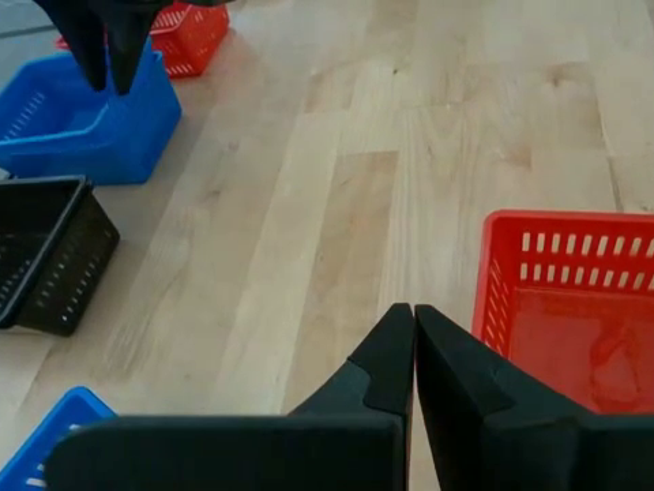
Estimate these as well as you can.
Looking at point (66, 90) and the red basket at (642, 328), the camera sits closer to the red basket at (642, 328).
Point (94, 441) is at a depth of 0.037 m.
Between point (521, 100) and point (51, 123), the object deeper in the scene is point (51, 123).
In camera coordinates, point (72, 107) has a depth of 0.469 m.
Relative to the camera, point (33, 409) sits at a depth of 0.309 m.
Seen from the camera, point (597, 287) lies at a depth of 0.219 m.
